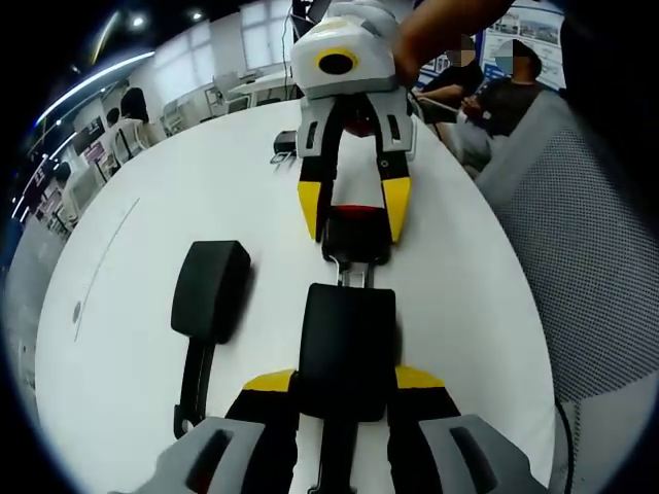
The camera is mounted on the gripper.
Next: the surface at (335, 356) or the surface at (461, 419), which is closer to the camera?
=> the surface at (461, 419)
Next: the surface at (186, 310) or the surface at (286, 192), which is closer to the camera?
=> the surface at (186, 310)
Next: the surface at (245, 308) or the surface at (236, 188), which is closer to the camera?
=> the surface at (245, 308)
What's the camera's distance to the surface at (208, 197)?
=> 9.1 in
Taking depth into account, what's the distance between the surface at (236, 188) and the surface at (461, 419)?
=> 11.3 in
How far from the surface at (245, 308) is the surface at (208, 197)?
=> 6.8 in
